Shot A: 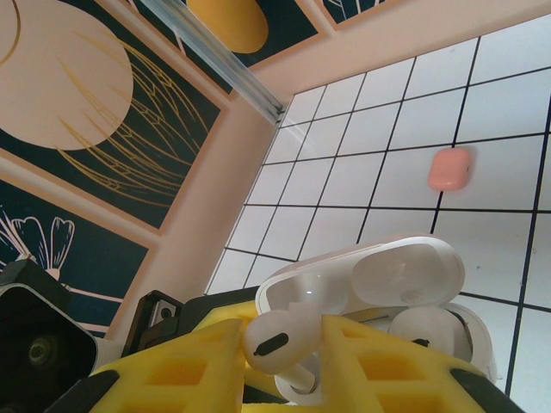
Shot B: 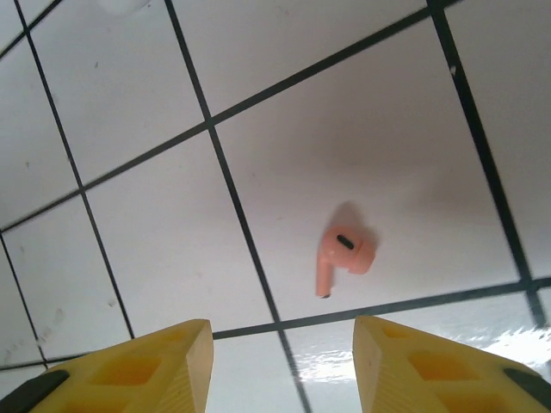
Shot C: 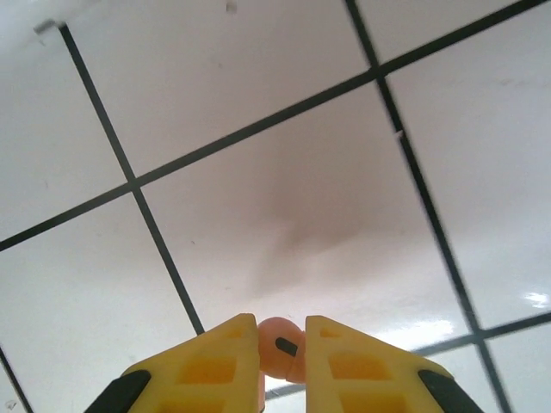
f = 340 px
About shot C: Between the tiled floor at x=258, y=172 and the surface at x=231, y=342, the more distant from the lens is the tiled floor at x=258, y=172.
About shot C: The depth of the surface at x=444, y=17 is 108 mm.
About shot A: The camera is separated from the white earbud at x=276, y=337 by 82 mm.
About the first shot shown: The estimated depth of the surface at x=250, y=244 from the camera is 647 mm.
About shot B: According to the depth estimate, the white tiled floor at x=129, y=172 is 184 mm from the camera.
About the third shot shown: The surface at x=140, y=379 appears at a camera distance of 61 mm.
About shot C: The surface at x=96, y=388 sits 152 mm from the camera.
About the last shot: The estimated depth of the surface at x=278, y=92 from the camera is 120 mm.
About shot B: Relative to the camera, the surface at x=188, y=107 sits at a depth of 161 mm.
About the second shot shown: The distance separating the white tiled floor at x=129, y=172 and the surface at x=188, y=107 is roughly 52 mm.
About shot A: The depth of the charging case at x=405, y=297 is 93 mm.
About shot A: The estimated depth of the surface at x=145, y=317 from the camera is 154 mm.
